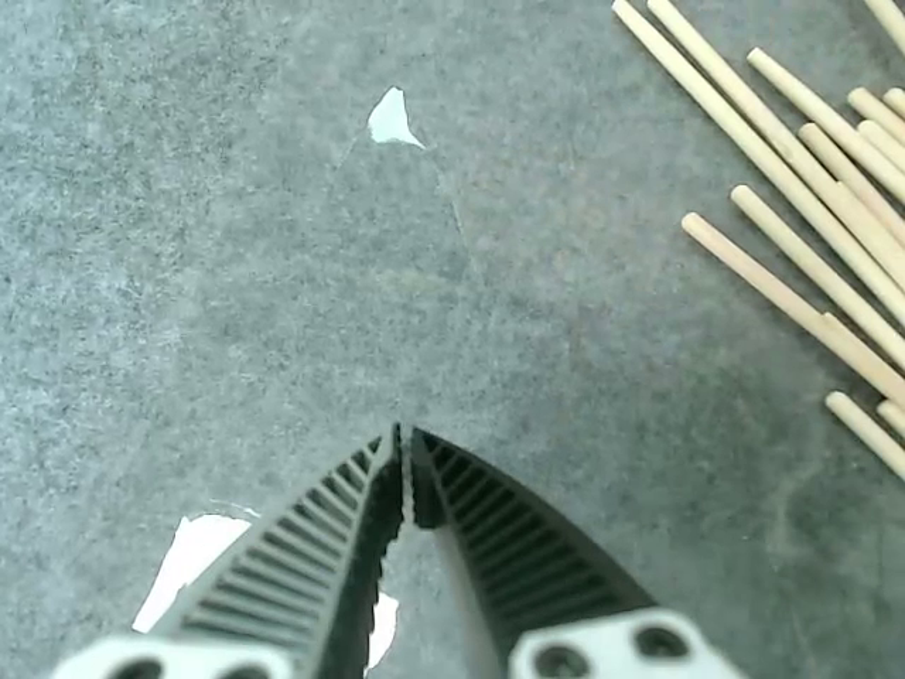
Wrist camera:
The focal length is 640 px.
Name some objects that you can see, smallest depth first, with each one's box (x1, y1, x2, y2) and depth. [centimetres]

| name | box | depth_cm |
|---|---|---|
| wooden stick | [682, 214, 905, 403] | 17.6 |
| wooden stick | [877, 400, 905, 439] | 17.7 |
| wooden stick | [822, 313, 905, 397] | 17.7 |
| wooden stick | [826, 392, 905, 481] | 18.0 |
| wooden stick | [730, 185, 905, 368] | 18.7 |
| wooden stick | [837, 182, 905, 290] | 18.9 |
| wooden stick | [857, 120, 905, 171] | 19.3 |
| wooden stick | [847, 88, 905, 144] | 19.5 |
| wooden stick | [884, 88, 905, 119] | 19.5 |
| wooden stick | [748, 48, 905, 202] | 19.6 |
| wooden stick | [799, 123, 905, 245] | 19.6 |
| wooden stick | [612, 0, 905, 323] | 20.0 |
| wooden stick | [648, 0, 884, 233] | 20.4 |

